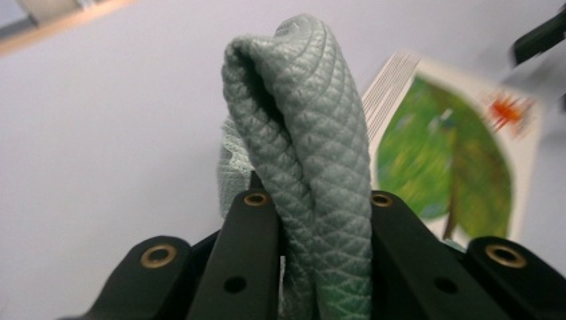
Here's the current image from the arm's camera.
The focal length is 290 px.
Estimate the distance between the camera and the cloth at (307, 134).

About 0.066 m

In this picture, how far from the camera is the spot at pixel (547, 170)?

About 0.212 m

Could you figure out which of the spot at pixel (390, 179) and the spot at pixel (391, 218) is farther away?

The spot at pixel (390, 179)

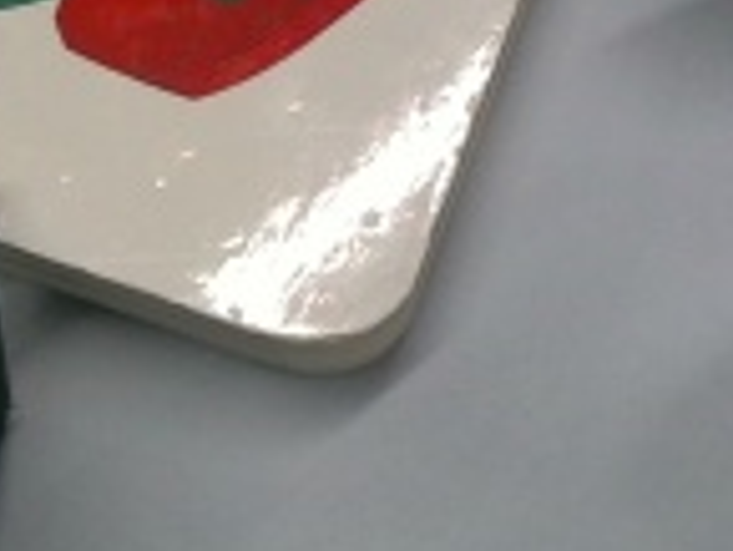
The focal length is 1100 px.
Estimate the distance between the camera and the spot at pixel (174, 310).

About 0.096 m

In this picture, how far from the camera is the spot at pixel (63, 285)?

About 0.099 m

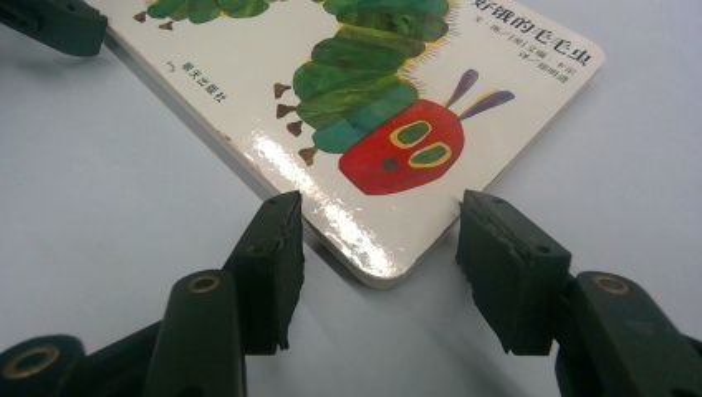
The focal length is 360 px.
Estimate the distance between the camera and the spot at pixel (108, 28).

About 0.149 m

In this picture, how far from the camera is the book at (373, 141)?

About 0.105 m

